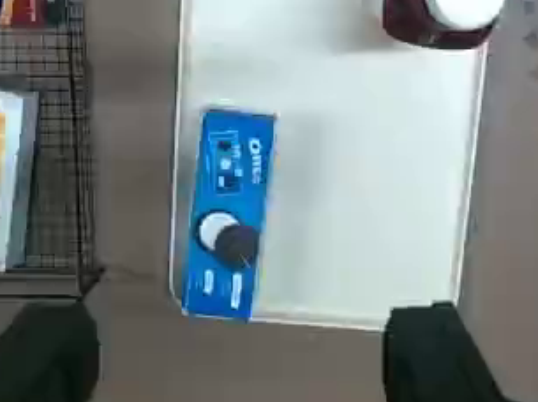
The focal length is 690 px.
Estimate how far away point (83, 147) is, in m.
0.627
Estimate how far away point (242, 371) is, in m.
0.659
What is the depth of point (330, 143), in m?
0.619
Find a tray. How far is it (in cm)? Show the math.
Position in the image: (376, 111)
Opposite edges: (178, 104), (477, 125)
Span in pixels = √((477 − 178)² + (125 − 104)²) = 300 px
Physical span ≈ 26.9 cm
Distance = focal length × physical span ÷ span in pixels = 690 × 26.9 ÷ 300 = 61.9 cm
